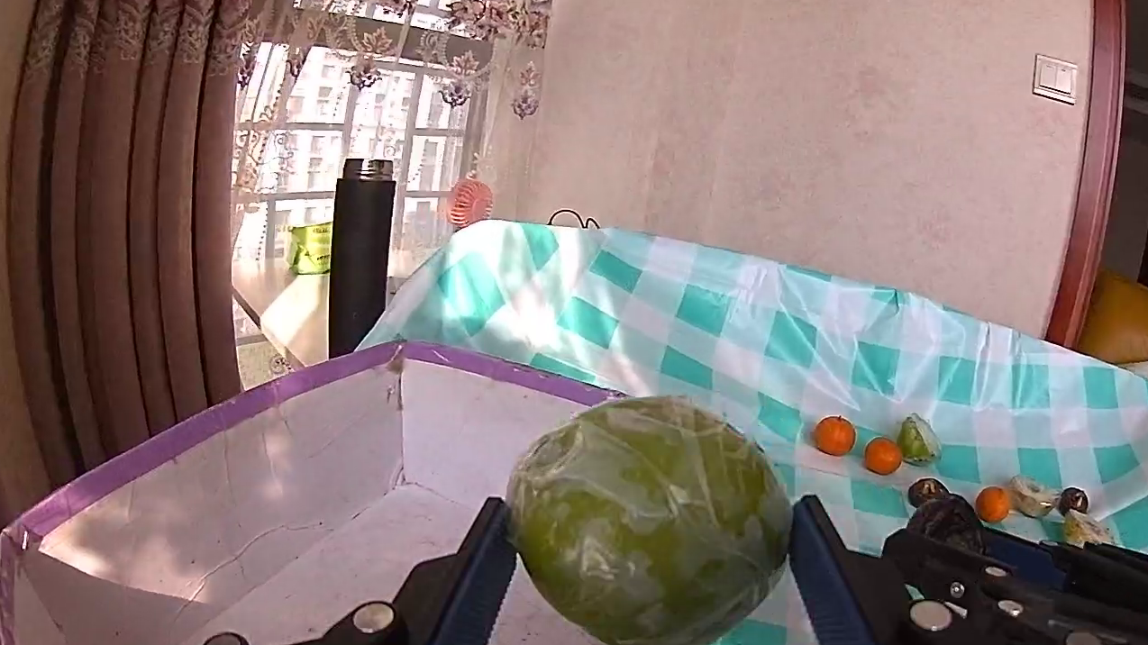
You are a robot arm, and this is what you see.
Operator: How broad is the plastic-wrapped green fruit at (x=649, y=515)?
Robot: 5.3 cm
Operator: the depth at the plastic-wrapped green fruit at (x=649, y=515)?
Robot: 9.5 cm
